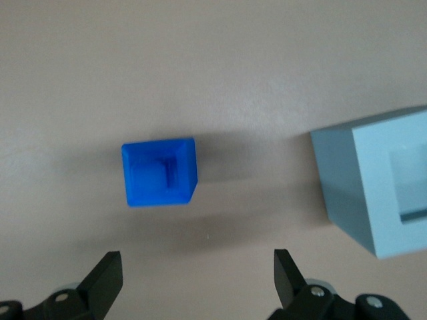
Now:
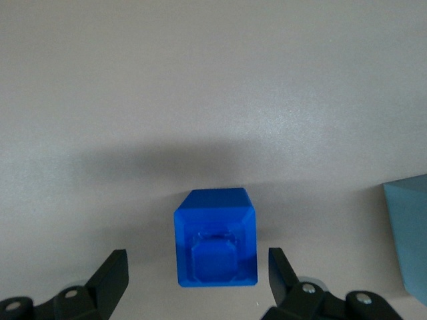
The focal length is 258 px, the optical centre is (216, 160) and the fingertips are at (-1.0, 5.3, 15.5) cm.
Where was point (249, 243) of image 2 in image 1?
[180, 166]
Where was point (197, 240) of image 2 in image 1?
[138, 163]
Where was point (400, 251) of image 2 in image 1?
[325, 188]
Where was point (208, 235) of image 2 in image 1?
[147, 161]
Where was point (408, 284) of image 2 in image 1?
[332, 216]
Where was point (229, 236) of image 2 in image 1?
[164, 162]
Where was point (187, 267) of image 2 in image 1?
[131, 185]
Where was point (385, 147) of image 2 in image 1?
[311, 99]
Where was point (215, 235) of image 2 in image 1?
[152, 160]
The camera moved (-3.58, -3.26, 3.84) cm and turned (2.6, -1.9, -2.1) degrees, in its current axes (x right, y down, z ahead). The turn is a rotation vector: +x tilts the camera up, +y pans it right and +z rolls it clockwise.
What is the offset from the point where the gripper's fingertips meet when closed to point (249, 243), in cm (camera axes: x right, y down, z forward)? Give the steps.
Match in image 1: (180, 166)
Lens distortion: small
Without the rotation = (180, 166) rotated by (-2.6, 1.9, 2.1) degrees = (188, 177)
Parallax in y = 177 - 243 = -66 px
Pixels from centre = 177 - 160 = 17 px
Depth = (focal length * move down - pixels from centre * move ahead) / parallax = (258 * (-3.26) - 17 * 3.84) / (-66) = (-841.08 - 65.28) / (-66) = -906.36 / (-66) = 13.7 cm
Right of the camera = (x - centre x) * depth / focal length = (249 - 216) * 13.7 / 258 = 1.8 cm
Down from the camera = (y - centre y) * depth / focal length = (243 - 160) * 13.7 / 258 = 4.4 cm
From the fingertips = (right, down, depth) - fingertips = (1.8, 4.4, 13.7) - (-1.0, 5.3, 15.5) = (2.8, -0.9, -1.8) cm
Between the fingers? maybe
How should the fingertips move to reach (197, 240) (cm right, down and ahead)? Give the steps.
Match in image 1: (138, 163)
Lens distortion: small
Without the rotation = (138, 163) rotated by (-2.6, 1.9, 2.1) degrees = (147, 172)
Parallax in y = 172 - 240 = -68 px
Pixels from centre = 172 - 160 = 12 px
Depth = (focal length * move down - pixels from centre * move ahead) / parallax = (258 * (-3.26) - 12 * 3.84) / (-68) = (-841.08 - 46.08) / (-68) = -887.16 / (-68) = 13.0 cm
Right of the camera = (x - centre x) * depth / focal length = (197 - 216) * 13.0 / 258 = -1.0 cm
Down from the camera = (y - centre y) * depth / focal length = (240 - 160) * 13.0 / 258 = 4.0 cm
From the fingertips = (right, down, depth) - fingertips = (-1.0, 4.0, 13.0) - (-1.0, 5.3, 15.5) = (0.0, -1.3, -2.5) cm
Between the fingers? maybe
